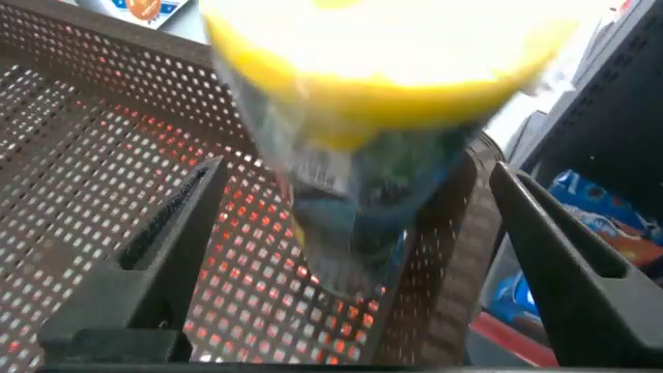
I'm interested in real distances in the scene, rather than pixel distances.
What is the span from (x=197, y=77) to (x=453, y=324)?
9.51 inches

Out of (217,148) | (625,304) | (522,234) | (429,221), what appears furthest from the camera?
(217,148)

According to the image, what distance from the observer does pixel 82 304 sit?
0.069 meters

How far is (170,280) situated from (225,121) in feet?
0.738

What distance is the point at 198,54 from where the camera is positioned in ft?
0.826

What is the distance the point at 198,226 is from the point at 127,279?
2.8 centimetres

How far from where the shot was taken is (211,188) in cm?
11.1

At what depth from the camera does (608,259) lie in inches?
3.25

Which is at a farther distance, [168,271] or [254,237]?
[254,237]

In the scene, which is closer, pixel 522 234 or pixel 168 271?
pixel 168 271

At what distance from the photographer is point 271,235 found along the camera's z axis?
0.872ft

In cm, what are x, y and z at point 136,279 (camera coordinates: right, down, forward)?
(-4.3, 1.9, 7.5)

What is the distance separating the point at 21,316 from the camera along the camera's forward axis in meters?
0.253

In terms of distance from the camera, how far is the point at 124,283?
74 millimetres

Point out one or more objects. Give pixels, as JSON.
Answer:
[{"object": "brown perforated cart basket", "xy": [84, 135]}, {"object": "upright yellow-lidded chip can", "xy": [362, 207]}]

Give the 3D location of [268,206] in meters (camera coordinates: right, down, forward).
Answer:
(-0.051, 0.012, 0.277)

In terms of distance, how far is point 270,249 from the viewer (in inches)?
10.29

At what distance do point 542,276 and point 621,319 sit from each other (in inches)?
1.03
